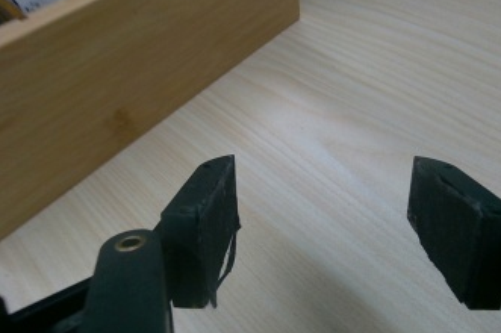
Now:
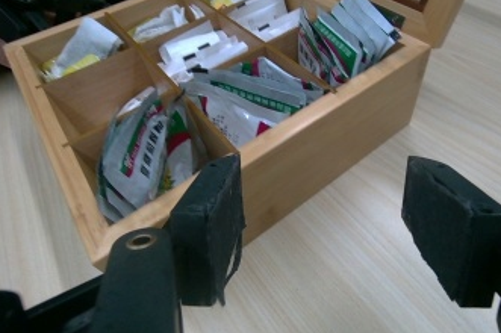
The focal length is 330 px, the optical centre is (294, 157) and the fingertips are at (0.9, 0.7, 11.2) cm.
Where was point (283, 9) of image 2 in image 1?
out of view
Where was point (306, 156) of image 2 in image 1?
[147, 37]
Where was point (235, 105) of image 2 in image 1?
out of view
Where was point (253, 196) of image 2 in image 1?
[76, 87]
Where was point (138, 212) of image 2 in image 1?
out of view
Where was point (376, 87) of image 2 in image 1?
out of view
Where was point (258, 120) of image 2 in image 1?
out of view
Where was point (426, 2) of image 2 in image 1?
out of view
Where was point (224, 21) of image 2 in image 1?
out of view
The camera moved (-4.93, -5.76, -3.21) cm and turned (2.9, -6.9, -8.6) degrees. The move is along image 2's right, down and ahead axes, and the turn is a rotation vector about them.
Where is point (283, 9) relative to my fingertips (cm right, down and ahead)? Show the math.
Same point in image 1: out of view, so can't triangulate
Depth by eye ≈ 29.6 cm
Right of the camera = (x - centre x) · depth / focal length = (283 - 294) · 29.6 / 330 = -1.0 cm
Down from the camera = (y - centre y) · depth / focal length = (9 - 157) · 29.6 / 330 = -13.3 cm
Offset = (right, down, depth) - fingertips = (-1.0, -13.3, 29.6) - (0.9, 0.7, 11.2) = (-1.9, -14.0, 18.4) cm
Would the fingertips close on that exact spot? no
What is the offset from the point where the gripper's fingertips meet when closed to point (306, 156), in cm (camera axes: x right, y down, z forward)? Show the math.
Same point in image 1: (147, 37)
Lens distortion: small
Without the rotation = (147, 37) rotated by (-2.9, 6.9, 8.6) degrees = (211, 44)
Parallax in y = 44 - 156 = -112 px
Pixels from centre = 44 - 157 = -113 px
Depth = (focal length · move down - pixels from centre · move ahead) / parallax = (330 · (-5.76) - (-113) · (-3.21)) / (-112) = (-1900.8 - 362.73) / (-112) = -2263.53 / (-112) = 20.2 cm
Right of the camera = (x - centre x) · depth / focal length = (306 - 294) · 20.2 / 330 = 0.7 cm
Down from the camera = (y - centre y) · depth / focal length = (156 - 157) · 20.2 / 330 = -0.1 cm
Offset = (right, down, depth) - fingertips = (0.7, -0.1, 20.2) - (0.9, 0.7, 11.2) = (-0.2, -0.8, 9.0) cm
Would the fingertips close on that exact spot? no
